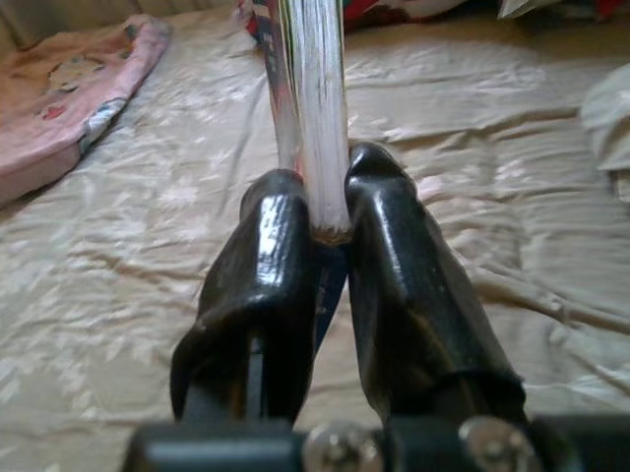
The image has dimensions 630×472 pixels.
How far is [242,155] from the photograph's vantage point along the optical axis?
761 mm

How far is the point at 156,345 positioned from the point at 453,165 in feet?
1.68

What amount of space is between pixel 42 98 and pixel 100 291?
760mm

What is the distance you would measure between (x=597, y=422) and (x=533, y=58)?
0.91 metres

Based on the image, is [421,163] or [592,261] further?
[421,163]

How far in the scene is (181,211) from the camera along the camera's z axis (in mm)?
681

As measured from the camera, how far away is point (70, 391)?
0.48 m

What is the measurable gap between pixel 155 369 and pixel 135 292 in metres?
0.14

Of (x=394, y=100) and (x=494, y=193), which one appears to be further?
(x=394, y=100)

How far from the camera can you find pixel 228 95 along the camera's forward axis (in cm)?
92.6

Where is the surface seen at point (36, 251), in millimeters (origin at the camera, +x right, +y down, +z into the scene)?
(-475, 30, 678)

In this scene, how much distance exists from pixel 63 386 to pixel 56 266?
232 mm

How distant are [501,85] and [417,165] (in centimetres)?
27.0

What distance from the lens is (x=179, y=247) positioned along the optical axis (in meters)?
0.62

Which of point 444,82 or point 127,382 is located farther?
point 444,82

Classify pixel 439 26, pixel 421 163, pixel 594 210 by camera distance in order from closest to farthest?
pixel 594 210 < pixel 421 163 < pixel 439 26

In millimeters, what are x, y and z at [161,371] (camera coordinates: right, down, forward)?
(-183, 168, 480)

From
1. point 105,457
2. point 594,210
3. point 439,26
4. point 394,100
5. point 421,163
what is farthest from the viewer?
point 439,26

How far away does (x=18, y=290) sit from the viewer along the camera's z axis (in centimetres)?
62.0

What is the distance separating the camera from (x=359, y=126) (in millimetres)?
744

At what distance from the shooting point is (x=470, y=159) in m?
0.63

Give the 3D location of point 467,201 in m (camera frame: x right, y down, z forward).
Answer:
(0.227, -0.048, 0.575)

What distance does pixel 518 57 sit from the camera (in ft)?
2.58
